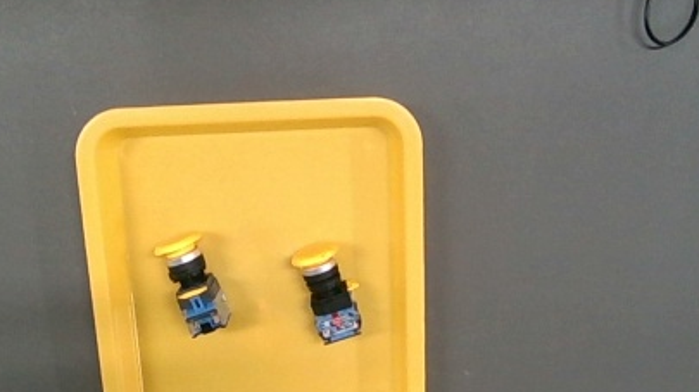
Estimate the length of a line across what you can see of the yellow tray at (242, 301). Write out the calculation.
Actual size ≈ 26.6 cm
Endpoints: (93, 308), (423, 294)
Size in pixels = √((423 - 93)² + (308 - 294)²) = 330 px
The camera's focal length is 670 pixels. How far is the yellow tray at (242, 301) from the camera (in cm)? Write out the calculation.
Distance = focal length · actual size / size in pixels = 670 · 26.6 / 330 = 54.0 cm
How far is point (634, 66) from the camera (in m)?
0.523
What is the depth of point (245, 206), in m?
0.548
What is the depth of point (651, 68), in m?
0.523
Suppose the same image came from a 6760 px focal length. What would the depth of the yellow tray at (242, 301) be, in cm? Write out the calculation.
Distance = focal length · actual size / size in pixels = 6760 · 26.6 / 330 = 544.9 cm
